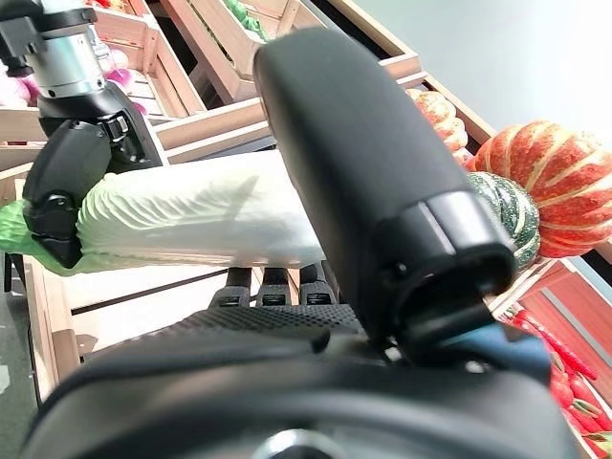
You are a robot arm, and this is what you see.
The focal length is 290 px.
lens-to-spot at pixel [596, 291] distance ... 0.523 m
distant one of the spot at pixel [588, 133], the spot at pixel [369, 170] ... the spot at pixel [588, 133]
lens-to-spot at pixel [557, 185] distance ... 0.419 m
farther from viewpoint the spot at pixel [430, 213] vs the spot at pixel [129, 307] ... the spot at pixel [129, 307]
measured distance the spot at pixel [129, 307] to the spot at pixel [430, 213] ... 0.533 m
